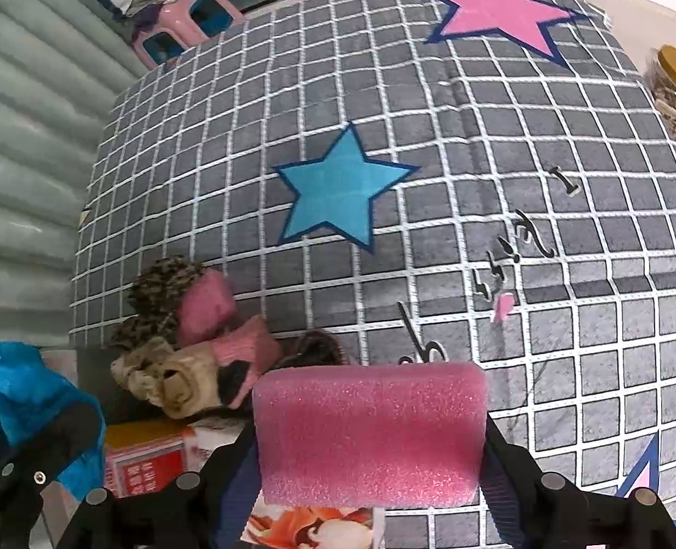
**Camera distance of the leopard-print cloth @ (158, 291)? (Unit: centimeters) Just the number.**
27.3

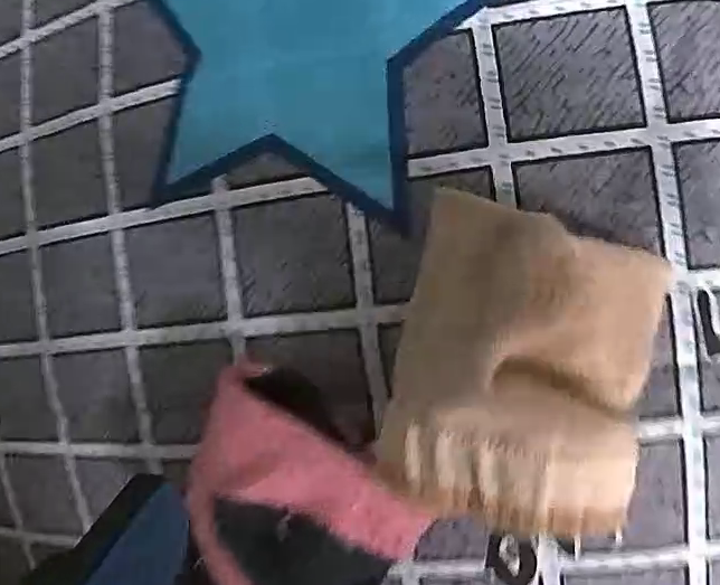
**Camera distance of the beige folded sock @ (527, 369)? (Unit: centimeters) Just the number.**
13.5

